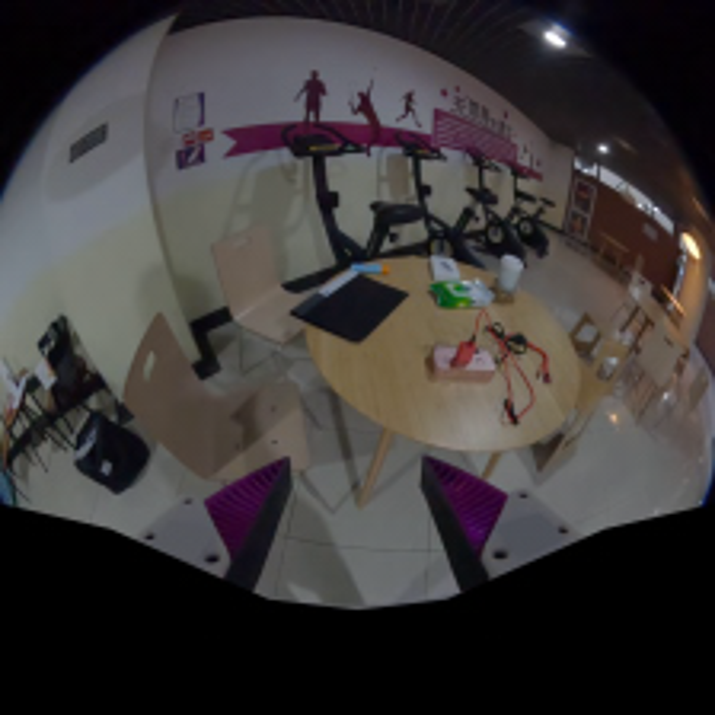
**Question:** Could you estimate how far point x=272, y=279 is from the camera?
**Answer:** 62 inches from the camera.

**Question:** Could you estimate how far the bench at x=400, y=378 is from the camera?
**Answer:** 25 inches from the camera.

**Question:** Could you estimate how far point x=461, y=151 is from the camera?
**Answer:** 103 inches from the camera.

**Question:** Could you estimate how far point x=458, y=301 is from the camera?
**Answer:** 34 inches from the camera.

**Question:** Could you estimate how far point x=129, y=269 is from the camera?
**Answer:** 37 inches from the camera.

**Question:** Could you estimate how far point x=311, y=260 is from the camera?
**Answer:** 92 inches from the camera.

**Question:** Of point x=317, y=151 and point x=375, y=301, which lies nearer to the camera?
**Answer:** Looks like point x=375, y=301.

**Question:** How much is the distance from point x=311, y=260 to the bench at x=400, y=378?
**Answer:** Best guess: 79 inches.

